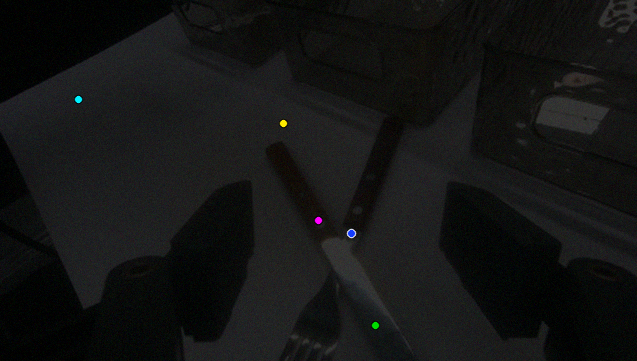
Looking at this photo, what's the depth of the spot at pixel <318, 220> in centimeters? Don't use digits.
Twenty centimetres.
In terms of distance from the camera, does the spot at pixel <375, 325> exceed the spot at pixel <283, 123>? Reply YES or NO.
NO.
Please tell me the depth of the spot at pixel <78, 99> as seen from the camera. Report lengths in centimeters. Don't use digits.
Thirty-nine centimetres.
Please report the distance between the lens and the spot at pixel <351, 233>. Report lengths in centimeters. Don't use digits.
Twenty centimetres.
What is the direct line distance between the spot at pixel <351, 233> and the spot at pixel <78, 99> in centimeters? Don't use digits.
Thirty-nine centimetres.
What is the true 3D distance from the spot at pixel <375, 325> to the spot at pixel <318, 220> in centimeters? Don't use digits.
Seven centimetres.
